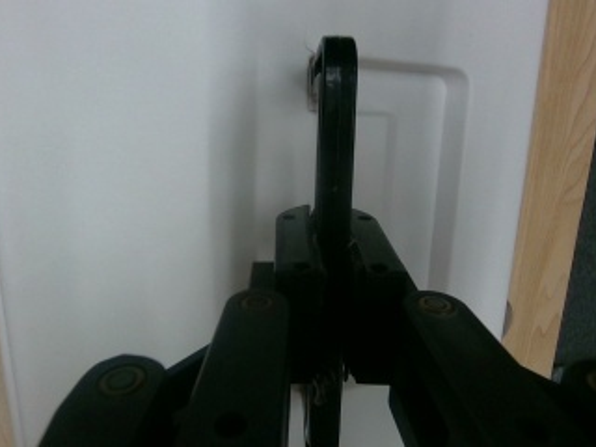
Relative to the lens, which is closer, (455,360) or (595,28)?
(455,360)

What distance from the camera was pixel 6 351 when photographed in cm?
23.6

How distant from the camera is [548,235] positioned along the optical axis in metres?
0.364

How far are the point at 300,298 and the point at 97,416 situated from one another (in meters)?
0.040

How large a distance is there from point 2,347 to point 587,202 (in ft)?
4.579

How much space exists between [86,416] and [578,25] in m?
0.408

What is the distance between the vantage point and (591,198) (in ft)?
3.902

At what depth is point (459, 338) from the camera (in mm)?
66

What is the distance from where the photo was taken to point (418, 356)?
0.221 feet

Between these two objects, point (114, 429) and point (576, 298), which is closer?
point (114, 429)

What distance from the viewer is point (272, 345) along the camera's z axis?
0.064 meters

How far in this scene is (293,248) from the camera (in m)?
0.089

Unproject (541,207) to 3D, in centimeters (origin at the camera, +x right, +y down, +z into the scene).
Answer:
(20.8, -1.4, 35.4)

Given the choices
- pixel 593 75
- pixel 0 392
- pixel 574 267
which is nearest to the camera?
pixel 0 392

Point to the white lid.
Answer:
(120, 187)

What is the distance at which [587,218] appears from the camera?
1.204 meters

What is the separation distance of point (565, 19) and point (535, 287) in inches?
8.79

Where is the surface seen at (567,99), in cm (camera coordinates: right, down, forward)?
(21.9, -10.1, 33.6)
